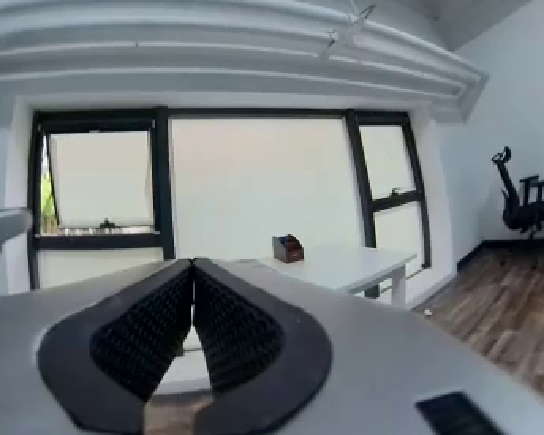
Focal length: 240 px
| how much farther point x=356, y=143 is than point x=174, y=163 | 2.0 feet |
| point x=128, y=133 or point x=271, y=40 farther away | Point x=128, y=133 |
| point x=174, y=163 to point x=271, y=40 straight line | 3.4 feet |
| direct distance point x=356, y=143–point x=128, y=133 | 6.2 feet |
| Distance (point x=293, y=51, point x=59, y=108) | 5.3 feet |
| point x=293, y=51 distance from lens | 4.3 feet |
